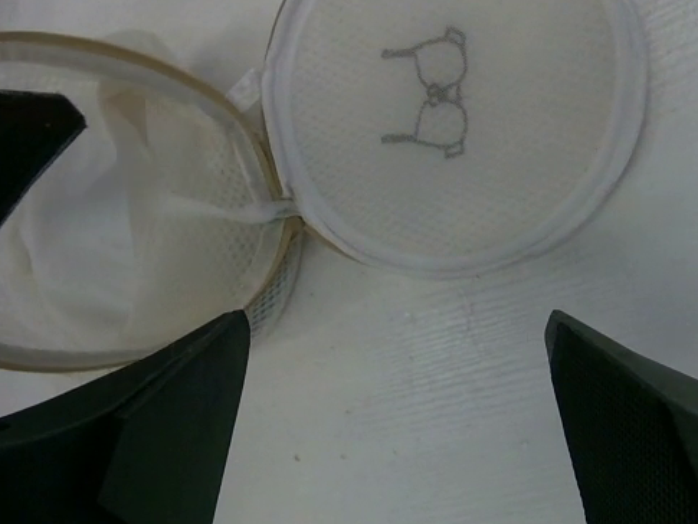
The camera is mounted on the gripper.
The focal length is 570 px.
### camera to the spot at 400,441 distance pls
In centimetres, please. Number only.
29.5

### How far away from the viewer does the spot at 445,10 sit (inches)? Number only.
9.3

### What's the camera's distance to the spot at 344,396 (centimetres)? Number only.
30.7

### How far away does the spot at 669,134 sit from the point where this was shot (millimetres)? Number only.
204

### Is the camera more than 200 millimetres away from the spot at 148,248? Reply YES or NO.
YES

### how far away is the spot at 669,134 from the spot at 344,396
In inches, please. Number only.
7.9

